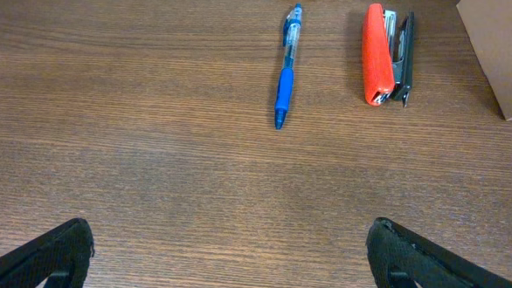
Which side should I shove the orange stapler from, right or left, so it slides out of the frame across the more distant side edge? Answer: right
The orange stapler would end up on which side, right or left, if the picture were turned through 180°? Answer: left
